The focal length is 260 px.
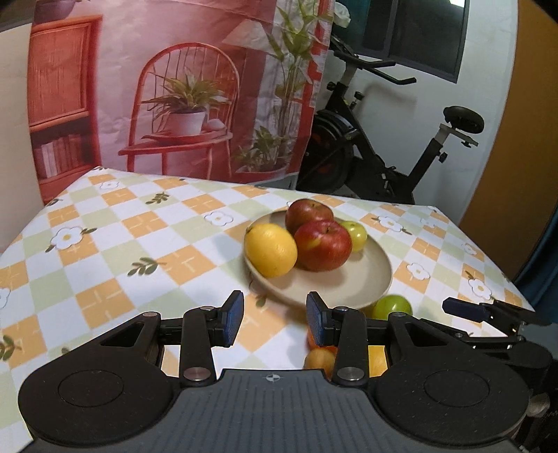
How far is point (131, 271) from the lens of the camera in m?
0.269

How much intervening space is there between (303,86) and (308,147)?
0.396 meters

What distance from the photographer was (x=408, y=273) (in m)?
0.352

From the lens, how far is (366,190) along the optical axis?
1317 mm

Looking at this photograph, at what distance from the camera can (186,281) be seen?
0.910ft

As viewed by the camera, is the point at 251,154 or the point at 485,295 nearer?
the point at 485,295

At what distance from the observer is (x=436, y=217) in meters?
0.564

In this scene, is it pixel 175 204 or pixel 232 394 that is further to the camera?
pixel 175 204

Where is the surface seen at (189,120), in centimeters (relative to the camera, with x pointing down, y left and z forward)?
(-39.8, 28.8, 80.1)

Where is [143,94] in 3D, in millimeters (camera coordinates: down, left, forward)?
(-425, 389, 630)

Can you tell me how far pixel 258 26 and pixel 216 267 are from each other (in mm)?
936

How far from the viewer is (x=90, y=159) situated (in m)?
0.604

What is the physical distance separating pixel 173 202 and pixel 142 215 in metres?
0.062

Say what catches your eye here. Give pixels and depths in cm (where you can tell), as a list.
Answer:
- printed backdrop [182, 105]: 74.9 cm
- beige plate [349, 290]: 30.3 cm
- exercise bike [372, 169]
- yellow citrus fruit [271, 250]: 27.2 cm
- checked flowered tablecloth [157, 251]: 30.6 cm
- green apple [393, 307]

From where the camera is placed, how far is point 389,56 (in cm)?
124.6

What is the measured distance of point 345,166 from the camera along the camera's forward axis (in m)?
1.331

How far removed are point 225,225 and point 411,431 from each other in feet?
1.187

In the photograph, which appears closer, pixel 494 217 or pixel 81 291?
pixel 81 291
